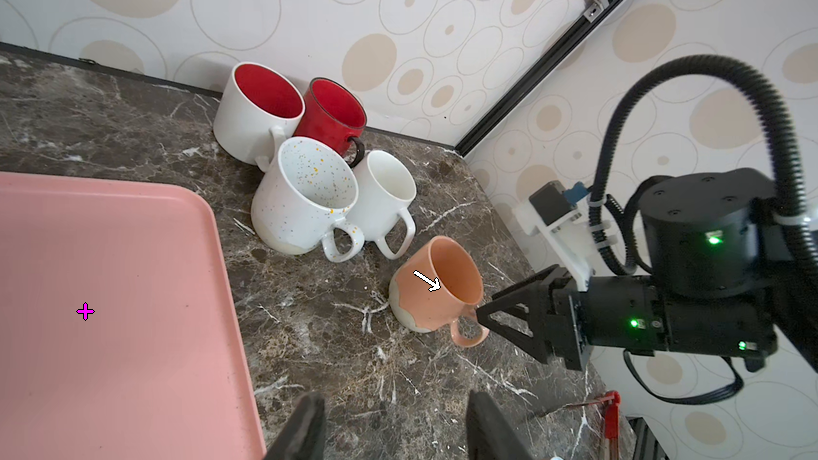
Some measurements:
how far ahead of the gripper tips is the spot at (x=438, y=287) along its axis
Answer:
23.0 cm
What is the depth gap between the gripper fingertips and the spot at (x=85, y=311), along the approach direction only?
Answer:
12.3 cm
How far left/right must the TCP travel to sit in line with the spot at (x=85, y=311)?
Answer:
22.0 cm left
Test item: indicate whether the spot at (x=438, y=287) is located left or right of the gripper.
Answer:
right
